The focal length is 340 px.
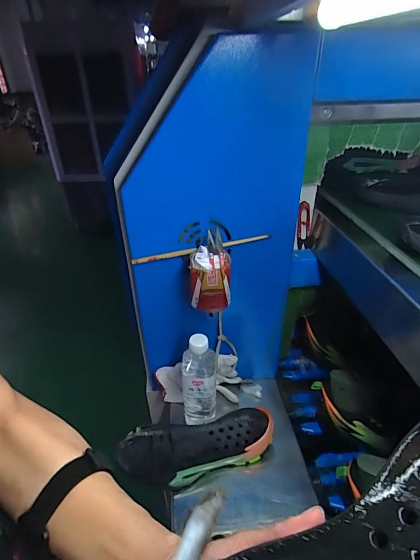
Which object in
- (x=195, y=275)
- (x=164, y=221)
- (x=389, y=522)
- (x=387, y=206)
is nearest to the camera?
(x=389, y=522)

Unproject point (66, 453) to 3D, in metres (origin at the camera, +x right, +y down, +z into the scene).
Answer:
(-0.128, 0.154, 0.300)

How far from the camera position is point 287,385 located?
0.788 m

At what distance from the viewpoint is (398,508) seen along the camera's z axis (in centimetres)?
18.7

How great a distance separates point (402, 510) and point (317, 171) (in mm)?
482

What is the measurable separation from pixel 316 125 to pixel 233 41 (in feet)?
0.610

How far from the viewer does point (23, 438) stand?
0.985 ft

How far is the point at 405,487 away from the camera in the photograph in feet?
0.629

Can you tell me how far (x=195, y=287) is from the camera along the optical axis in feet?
1.765

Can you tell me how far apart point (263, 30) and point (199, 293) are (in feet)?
1.176

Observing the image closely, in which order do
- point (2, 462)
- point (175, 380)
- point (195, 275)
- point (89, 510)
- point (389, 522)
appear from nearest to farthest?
1. point (389, 522)
2. point (89, 510)
3. point (2, 462)
4. point (195, 275)
5. point (175, 380)

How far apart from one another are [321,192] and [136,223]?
596 millimetres

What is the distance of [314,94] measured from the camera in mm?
486

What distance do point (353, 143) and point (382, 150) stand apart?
5.3cm

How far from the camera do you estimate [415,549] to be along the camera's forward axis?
171 millimetres

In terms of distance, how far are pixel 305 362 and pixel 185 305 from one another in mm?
372

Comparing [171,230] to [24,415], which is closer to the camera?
[24,415]

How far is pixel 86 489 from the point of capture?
279mm

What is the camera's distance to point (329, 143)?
0.538 m

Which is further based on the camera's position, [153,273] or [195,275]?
[153,273]

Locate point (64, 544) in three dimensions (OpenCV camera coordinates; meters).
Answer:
(-0.111, 0.202, 0.257)

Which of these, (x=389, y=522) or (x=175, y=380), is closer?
(x=389, y=522)

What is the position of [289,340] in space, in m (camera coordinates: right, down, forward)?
(0.185, 0.141, 0.782)
